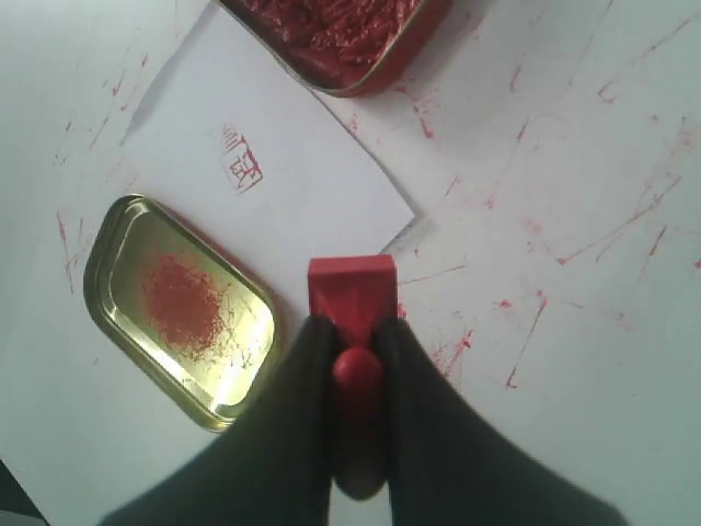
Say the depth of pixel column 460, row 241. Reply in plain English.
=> From where the picture was taken, pixel column 460, row 241 is about 22.3 cm away.
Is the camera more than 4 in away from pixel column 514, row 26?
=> yes
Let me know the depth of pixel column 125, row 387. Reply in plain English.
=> The z-distance from the camera to pixel column 125, row 387 is 32.0 cm.
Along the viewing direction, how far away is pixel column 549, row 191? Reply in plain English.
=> Pixel column 549, row 191 appears at a camera distance of 20.7 cm.
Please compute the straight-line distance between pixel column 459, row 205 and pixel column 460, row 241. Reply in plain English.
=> Pixel column 460, row 241 lies at a distance from pixel column 459, row 205 of about 1.5 cm.
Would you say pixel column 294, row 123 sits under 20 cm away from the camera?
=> no
